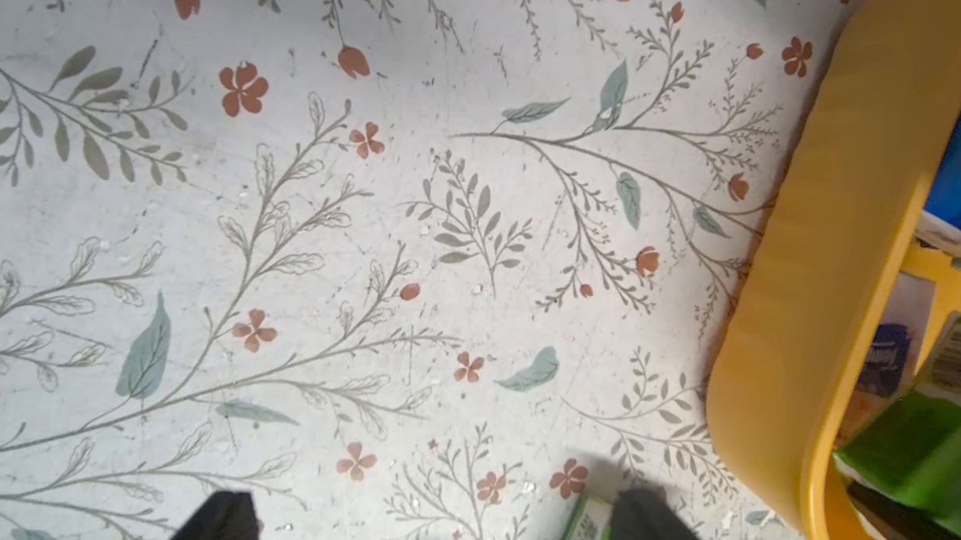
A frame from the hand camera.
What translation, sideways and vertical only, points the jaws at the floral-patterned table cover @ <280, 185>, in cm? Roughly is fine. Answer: left by 5 and up by 1
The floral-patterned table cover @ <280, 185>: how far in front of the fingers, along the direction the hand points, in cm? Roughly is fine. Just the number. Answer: 11
